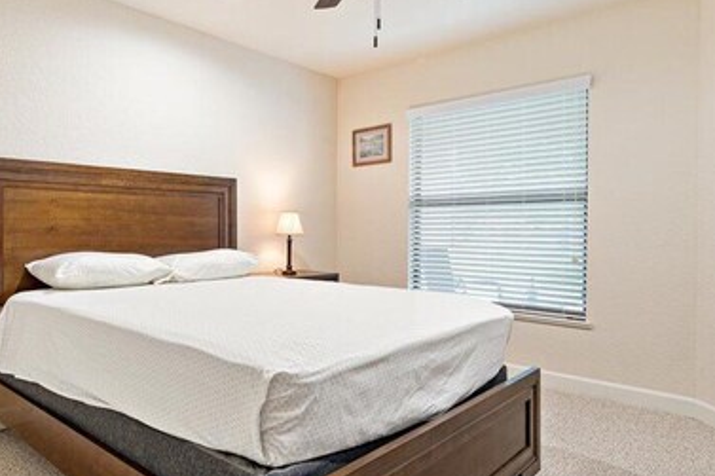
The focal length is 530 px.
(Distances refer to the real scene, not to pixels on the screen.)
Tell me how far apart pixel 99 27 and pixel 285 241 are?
2.12 meters

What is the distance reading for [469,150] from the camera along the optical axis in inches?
165

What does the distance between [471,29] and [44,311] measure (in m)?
3.24

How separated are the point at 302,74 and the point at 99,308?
3.11 metres

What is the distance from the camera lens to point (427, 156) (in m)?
4.42

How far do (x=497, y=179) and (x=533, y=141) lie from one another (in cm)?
36

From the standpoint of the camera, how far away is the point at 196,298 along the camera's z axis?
91.7 inches

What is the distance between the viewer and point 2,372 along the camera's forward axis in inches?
91.1

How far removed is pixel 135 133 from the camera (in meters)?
3.25

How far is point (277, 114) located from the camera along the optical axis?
4303 mm

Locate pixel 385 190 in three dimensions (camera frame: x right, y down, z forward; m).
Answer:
(0.21, -0.41, 4.64)

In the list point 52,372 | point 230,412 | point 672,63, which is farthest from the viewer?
point 672,63

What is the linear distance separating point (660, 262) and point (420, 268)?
169 cm

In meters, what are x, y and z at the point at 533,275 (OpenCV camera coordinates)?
(1.21, 0.27, 3.92)

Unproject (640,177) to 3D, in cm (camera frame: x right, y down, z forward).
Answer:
(169, -37, 349)

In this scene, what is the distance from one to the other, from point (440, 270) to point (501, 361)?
2.10 metres

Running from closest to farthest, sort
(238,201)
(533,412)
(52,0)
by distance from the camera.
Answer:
(533,412), (52,0), (238,201)

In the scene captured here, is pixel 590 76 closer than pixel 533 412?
No

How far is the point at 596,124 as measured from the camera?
3.63 m

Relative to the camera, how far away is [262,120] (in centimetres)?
417

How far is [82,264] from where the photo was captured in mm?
2571
